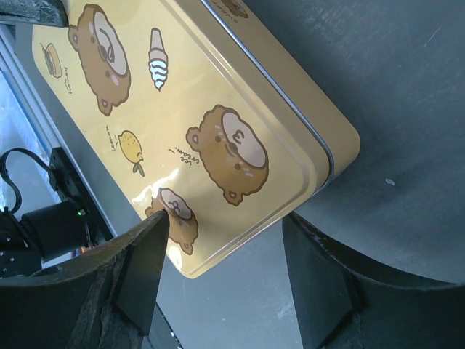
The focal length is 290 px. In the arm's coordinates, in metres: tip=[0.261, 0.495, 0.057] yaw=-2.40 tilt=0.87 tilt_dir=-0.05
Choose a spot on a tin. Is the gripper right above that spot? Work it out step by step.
Tin: at (203, 110)
Going straight down, the gripper lands at: (225, 215)
Offset right in the picture: about 0.005 m, ignoring height (the point only appears left of the landing spot because of the viewpoint)
Offset up in the picture: about 0.055 m
Picture right, in the arm's axes = (cos(yaw), sin(yaw)) = (cos(-2.40), sin(-2.40)) = (-0.737, -0.675)
Picture up, in the arm's axes = (-sin(yaw), cos(yaw)) = (0.675, -0.737)
Move = offset right * picture right + offset up * picture up = 0.005 * (-0.737, -0.675) + 0.055 * (0.675, -0.737) = (0.033, -0.044) m
Goal = tip + move = (0.261, 0.495) + (0.033, -0.044) = (0.294, 0.451) m
Length of the move = sqrt(0.033^2 + (-0.044)^2) = 0.055 m
Lined up (within 0.02 m)? 0.055 >= 0.02, so no
